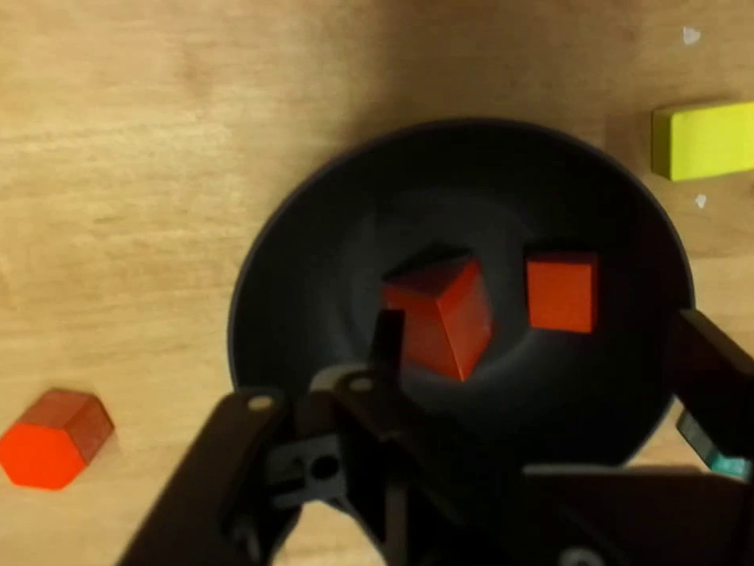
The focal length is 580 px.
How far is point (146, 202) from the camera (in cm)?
24.7
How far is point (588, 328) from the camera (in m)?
0.255
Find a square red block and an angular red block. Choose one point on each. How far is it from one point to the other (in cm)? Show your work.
Square red block: pixel (561, 296), depth ≈ 25.3 cm
Angular red block: pixel (442, 319), depth ≈ 23.1 cm
Difference in the image plane ≈ 5.2 cm
Depth difference = 25.3 - 23.1 = 2.2 cm
Straight-line distance = √(difference in the image plane² + depth difference²) = √(5.2² + 2.2²) = 5.6 cm
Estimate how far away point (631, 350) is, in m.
0.248
